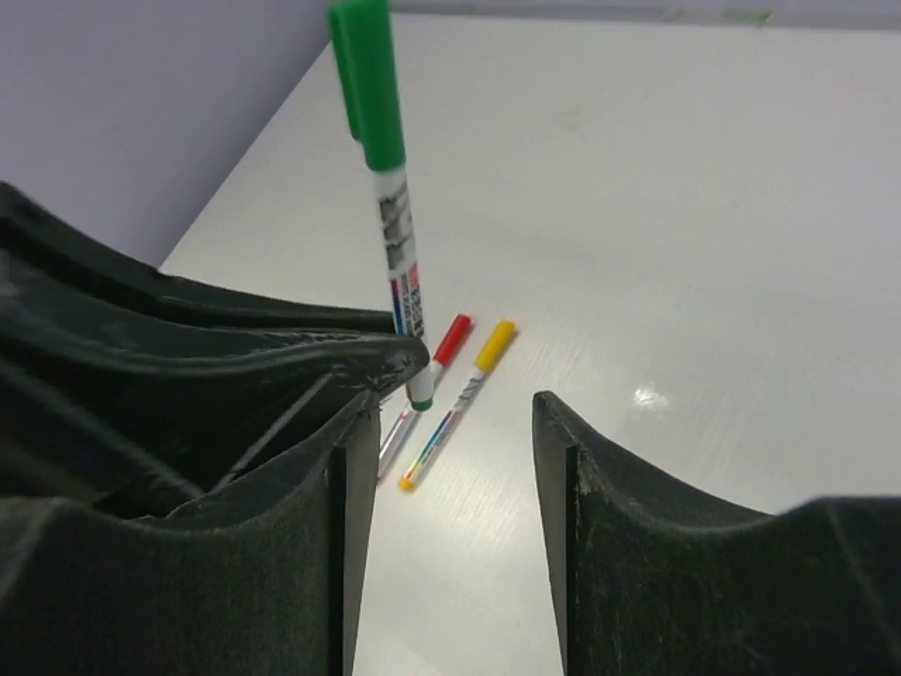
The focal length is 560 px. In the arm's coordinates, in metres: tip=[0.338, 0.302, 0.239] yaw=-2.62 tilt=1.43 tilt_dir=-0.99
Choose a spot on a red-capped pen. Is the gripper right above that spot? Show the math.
Red-capped pen: pixel (455, 337)
Spot straight below the gripper: (601, 545)
Gap right in the picture ≈ -0.087 m
Gap up in the picture ≈ 0.154 m
Picture right, in the arm's axes = (cos(yaw), sin(yaw)) = (cos(-2.62), sin(-2.62)) = (-0.867, -0.498)
Picture up, in the arm's axes = (-sin(yaw), cos(yaw)) = (0.498, -0.867)
Move = gap right · picture right + gap up · picture up = -0.087 · (-0.867, -0.498) + 0.154 · (0.498, -0.867) = (0.152, -0.090) m
Goal = tip + move = (0.338, 0.302) + (0.152, -0.090) = (0.490, 0.212) m
Length of the move = √(0.152² + (-0.090)²) = 0.177 m
Lined up (within 0.02 m)? 0.177 ≥ 0.02, so no
